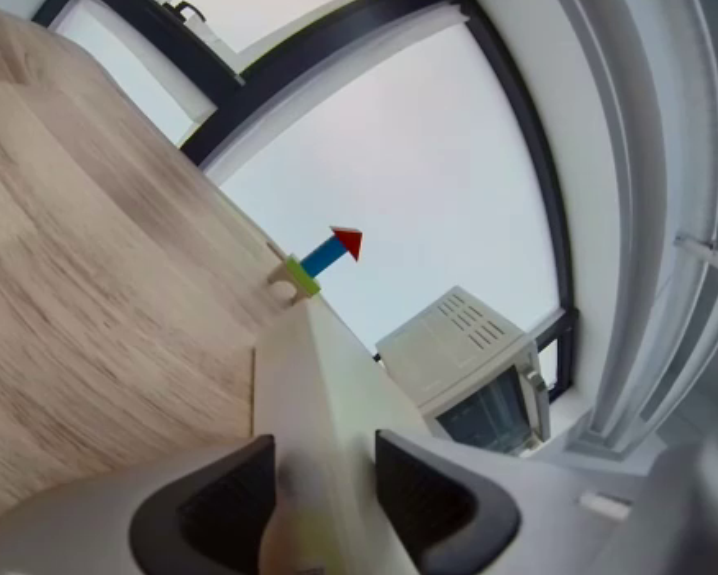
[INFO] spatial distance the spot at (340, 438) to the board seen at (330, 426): 0.007 meters
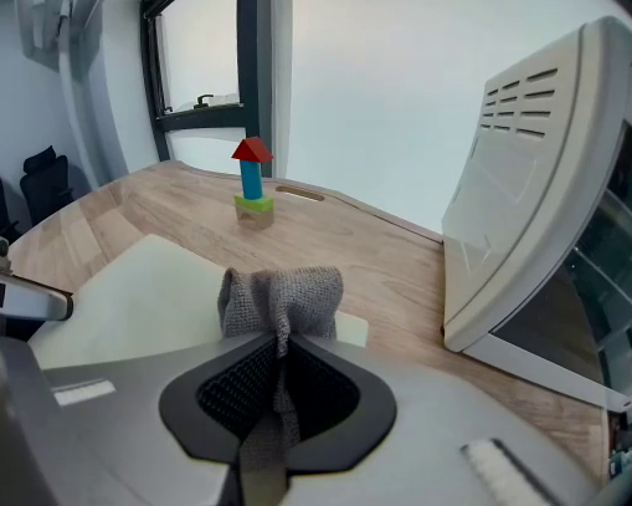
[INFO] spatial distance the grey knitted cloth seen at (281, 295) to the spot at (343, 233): 0.218 meters
